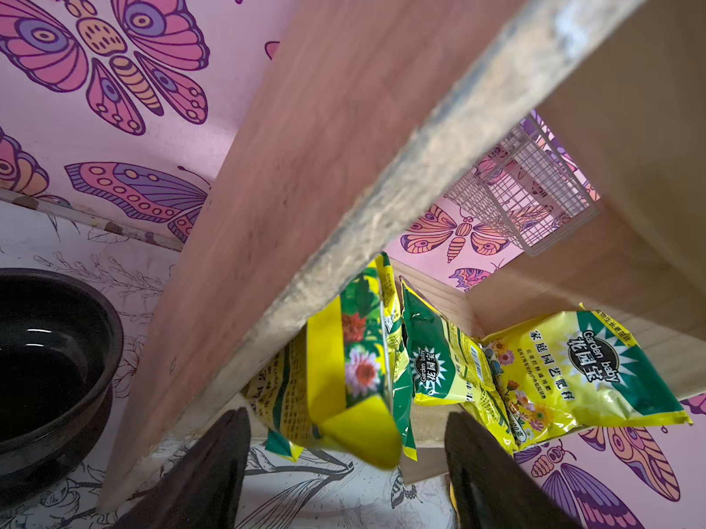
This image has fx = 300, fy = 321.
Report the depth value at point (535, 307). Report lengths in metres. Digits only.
0.376
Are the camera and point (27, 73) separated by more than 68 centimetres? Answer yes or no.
no
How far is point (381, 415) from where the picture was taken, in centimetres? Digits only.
7.1
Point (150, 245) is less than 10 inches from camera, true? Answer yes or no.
no
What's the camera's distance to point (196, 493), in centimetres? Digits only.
6.2
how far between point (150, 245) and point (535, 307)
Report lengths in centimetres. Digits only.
52.0
